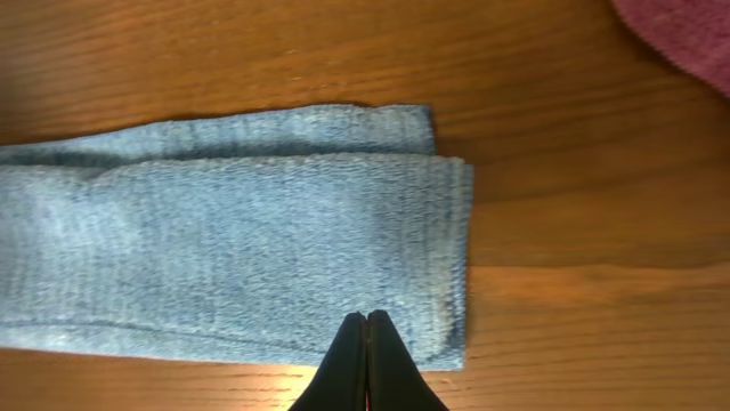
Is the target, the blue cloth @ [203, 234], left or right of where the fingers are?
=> left
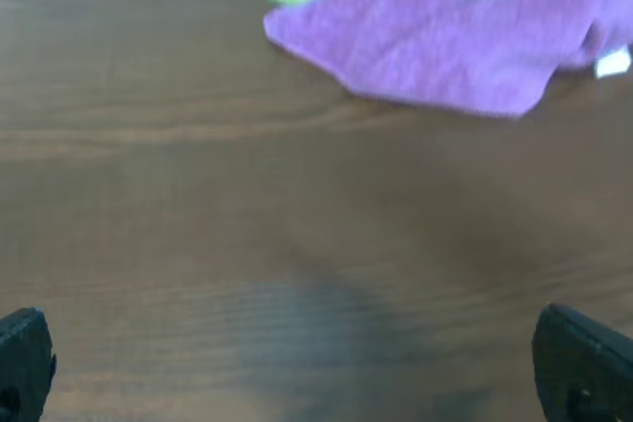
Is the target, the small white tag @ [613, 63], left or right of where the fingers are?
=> right
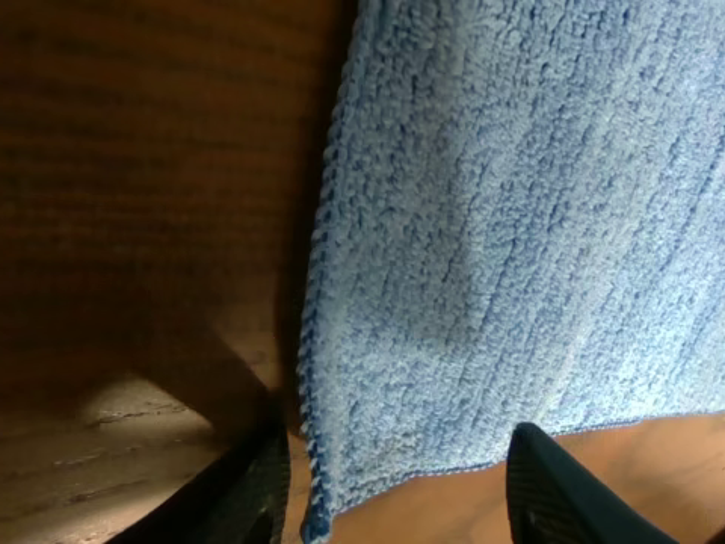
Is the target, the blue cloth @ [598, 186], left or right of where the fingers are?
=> right
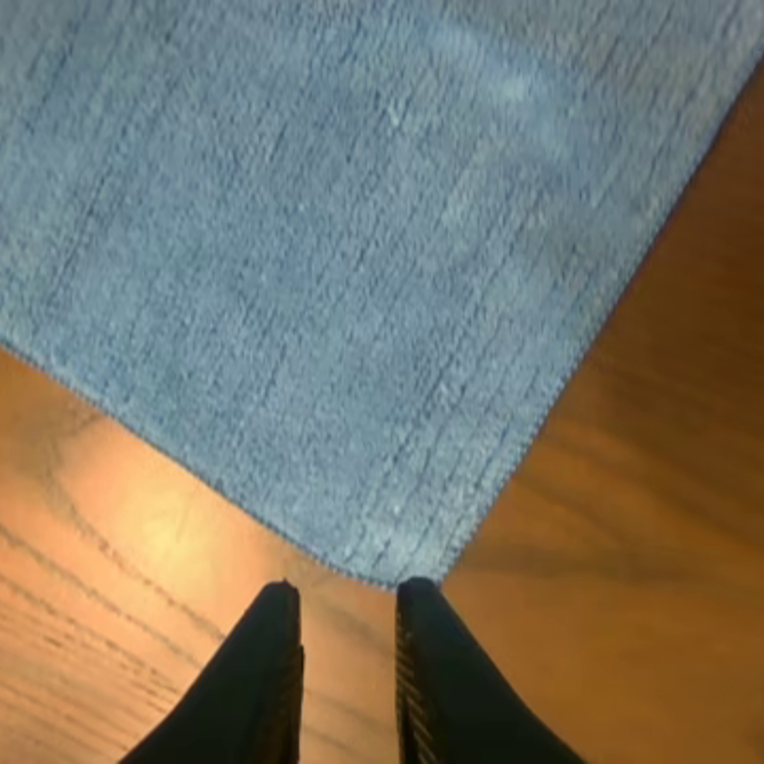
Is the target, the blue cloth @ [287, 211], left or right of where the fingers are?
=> left
